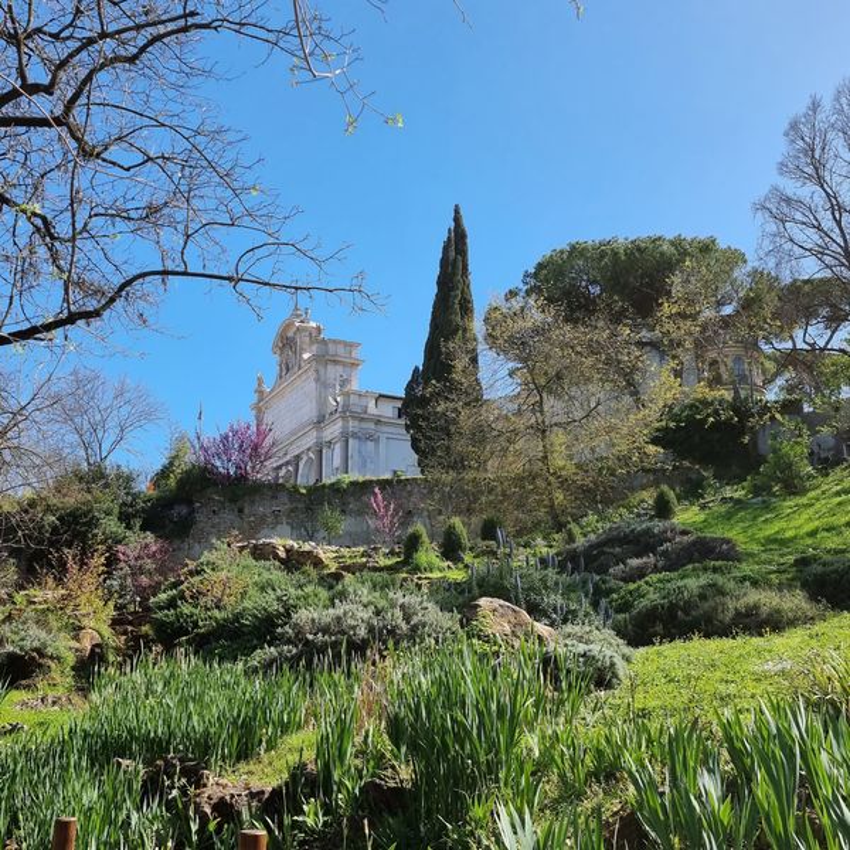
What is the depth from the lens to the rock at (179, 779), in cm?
469.9
